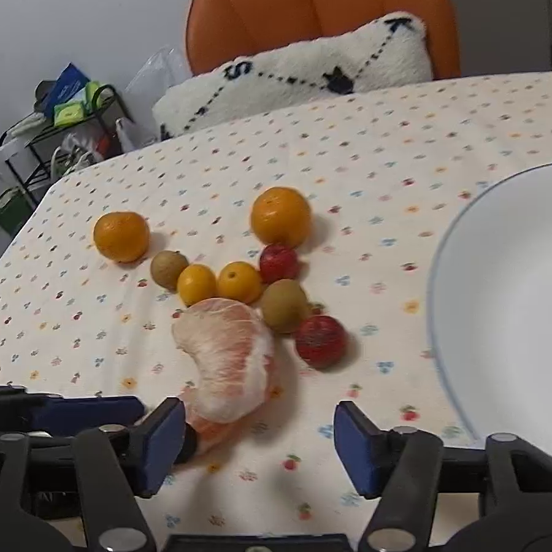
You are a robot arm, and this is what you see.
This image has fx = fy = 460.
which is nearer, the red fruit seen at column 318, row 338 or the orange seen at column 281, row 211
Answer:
red fruit
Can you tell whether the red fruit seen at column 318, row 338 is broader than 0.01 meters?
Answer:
Yes
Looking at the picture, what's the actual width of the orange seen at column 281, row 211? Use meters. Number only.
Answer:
0.038
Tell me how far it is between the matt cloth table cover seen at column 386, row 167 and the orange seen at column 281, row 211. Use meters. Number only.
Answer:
0.105
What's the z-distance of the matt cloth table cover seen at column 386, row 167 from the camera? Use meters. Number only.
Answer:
0.321
